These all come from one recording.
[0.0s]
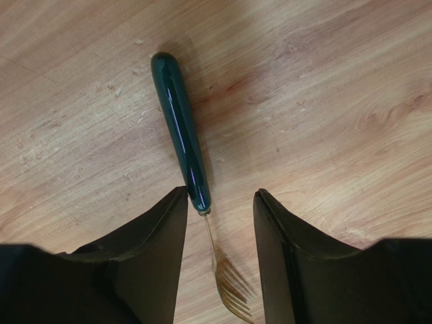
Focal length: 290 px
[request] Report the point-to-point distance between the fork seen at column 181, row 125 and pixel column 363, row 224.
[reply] 136mm
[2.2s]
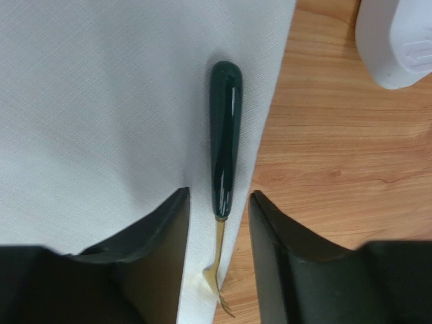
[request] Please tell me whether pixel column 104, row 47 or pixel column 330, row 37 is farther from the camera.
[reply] pixel column 330, row 37
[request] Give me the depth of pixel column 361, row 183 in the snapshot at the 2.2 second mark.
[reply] 211mm
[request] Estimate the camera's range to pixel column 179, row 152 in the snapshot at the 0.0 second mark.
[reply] 141mm
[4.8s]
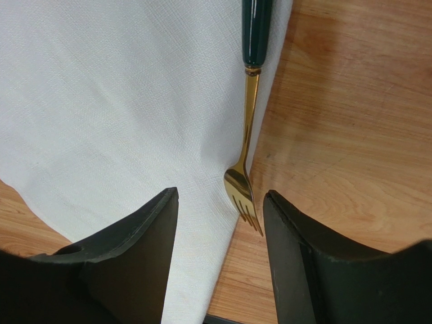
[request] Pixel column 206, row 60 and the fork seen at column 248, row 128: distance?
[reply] 41mm
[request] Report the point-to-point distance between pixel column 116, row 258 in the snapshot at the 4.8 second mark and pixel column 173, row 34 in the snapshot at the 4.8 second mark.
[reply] 108mm
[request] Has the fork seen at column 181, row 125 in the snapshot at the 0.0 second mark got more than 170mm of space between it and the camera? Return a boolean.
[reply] false
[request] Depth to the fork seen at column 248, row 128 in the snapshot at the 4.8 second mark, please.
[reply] 155mm
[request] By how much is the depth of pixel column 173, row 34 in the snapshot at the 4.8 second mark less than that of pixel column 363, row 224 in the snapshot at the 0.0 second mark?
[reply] 48mm
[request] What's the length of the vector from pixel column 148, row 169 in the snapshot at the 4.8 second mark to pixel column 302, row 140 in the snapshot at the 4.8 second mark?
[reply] 97mm
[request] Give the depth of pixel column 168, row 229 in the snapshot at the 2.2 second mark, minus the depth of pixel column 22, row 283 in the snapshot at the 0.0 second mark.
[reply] 59mm
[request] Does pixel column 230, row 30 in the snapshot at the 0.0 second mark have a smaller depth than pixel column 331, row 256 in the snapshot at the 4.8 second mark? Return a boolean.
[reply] false
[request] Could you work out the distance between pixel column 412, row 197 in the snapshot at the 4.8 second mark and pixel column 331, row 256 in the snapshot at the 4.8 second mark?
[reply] 133mm
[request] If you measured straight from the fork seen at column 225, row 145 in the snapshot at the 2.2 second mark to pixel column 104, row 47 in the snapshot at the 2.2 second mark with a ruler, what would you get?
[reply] 65mm
